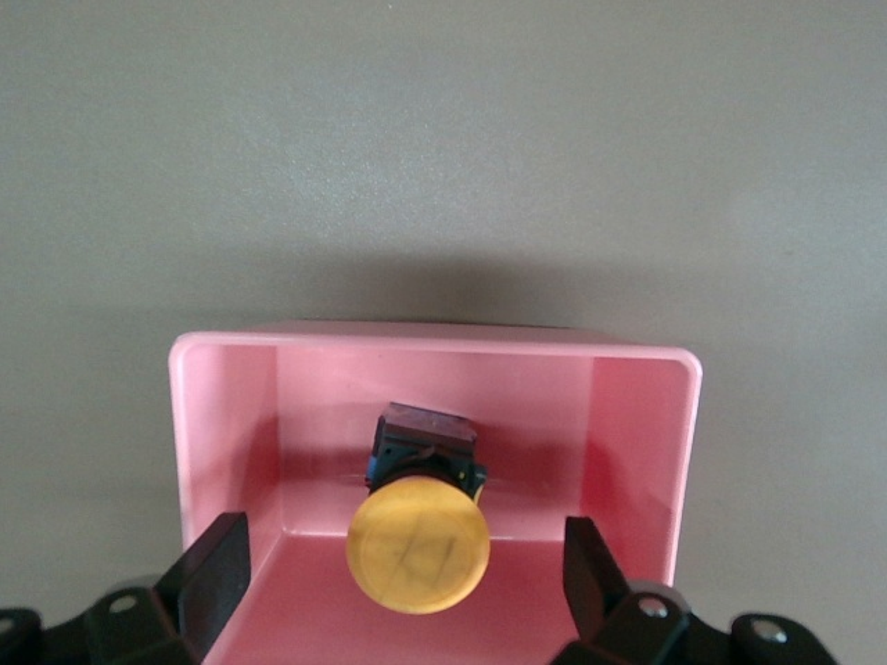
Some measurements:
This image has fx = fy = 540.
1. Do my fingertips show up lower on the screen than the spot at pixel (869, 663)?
no
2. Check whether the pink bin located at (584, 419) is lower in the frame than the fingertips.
no
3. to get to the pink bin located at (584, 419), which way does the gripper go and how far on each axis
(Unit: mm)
right: 68 mm, then up: 18 mm, then forward: 58 mm
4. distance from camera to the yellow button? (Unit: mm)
142 mm
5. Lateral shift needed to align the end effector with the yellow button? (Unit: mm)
right: 3 mm
